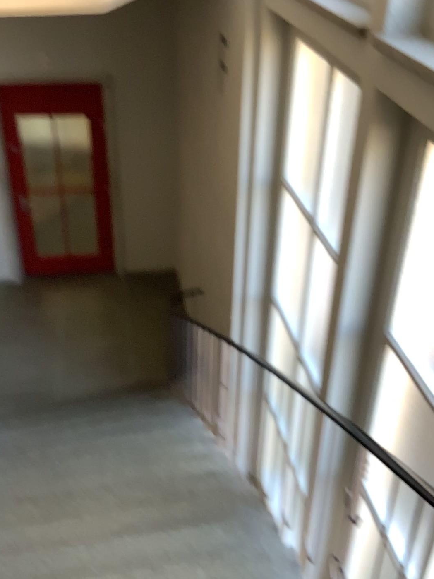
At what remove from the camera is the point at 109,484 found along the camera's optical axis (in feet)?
13.1

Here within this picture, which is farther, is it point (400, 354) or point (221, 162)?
point (221, 162)

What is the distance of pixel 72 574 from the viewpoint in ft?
9.88

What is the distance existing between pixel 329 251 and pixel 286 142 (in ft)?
2.95

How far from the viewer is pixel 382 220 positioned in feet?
8.53

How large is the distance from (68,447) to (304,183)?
2487mm

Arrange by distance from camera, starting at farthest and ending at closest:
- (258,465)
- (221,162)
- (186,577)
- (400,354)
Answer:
1. (221,162)
2. (258,465)
3. (186,577)
4. (400,354)

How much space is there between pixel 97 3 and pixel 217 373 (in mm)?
2498

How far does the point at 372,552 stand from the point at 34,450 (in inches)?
107

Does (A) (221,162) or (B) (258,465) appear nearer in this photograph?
(B) (258,465)

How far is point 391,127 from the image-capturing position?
94.3 inches

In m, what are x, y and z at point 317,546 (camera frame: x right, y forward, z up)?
(0.51, 3.44, -1.32)

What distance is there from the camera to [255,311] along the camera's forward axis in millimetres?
4911

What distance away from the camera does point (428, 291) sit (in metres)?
2.65

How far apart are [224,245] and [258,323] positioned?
0.63 m

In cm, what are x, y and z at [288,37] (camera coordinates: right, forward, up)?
(41, 373, 142)

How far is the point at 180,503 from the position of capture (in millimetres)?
3647

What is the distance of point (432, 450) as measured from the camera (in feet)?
8.40

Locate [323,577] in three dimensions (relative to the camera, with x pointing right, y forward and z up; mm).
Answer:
(435, 2747, -1177)

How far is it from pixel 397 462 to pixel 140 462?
6.79 feet

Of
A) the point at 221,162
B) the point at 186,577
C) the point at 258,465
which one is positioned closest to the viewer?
the point at 186,577

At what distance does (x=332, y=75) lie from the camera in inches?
126
